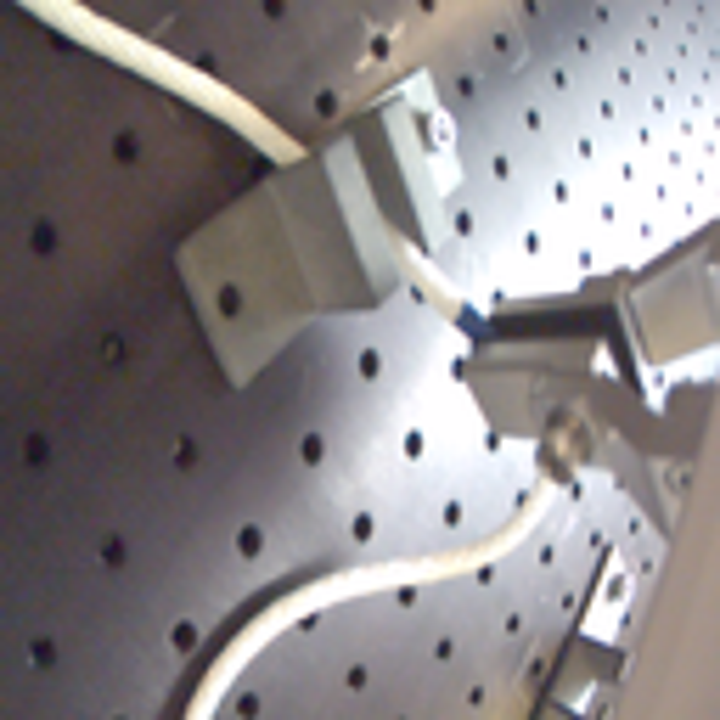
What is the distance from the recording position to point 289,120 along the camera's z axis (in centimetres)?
14.7

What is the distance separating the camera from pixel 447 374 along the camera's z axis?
182 mm

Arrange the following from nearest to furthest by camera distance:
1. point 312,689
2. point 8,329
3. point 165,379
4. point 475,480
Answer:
point 8,329 → point 165,379 → point 312,689 → point 475,480

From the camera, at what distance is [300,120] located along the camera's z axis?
149 mm

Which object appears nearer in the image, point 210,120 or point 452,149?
point 210,120

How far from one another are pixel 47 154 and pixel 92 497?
5.8cm

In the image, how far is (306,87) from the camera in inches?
5.90

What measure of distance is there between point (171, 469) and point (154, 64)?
0.070 meters

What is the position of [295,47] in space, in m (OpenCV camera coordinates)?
(-0.019, -0.063, 0.147)

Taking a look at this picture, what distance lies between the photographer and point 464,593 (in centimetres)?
19.1

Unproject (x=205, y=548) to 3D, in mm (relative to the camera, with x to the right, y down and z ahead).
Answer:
(-39, 34, 138)

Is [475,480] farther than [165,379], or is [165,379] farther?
[475,480]

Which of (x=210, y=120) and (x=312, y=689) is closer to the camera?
(x=210, y=120)

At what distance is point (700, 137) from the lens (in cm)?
29.9

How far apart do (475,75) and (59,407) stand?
5.81 inches

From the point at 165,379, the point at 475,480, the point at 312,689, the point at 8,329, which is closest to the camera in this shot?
the point at 8,329

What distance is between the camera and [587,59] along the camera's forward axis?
22.6 cm

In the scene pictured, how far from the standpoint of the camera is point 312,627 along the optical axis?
0.517 ft

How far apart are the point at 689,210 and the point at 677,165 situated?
0.079ft

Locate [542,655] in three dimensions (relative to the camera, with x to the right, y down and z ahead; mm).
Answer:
(71, 88, 220)

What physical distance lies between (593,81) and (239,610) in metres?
0.207

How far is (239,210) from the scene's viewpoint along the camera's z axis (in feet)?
0.448

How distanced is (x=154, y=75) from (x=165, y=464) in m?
0.067
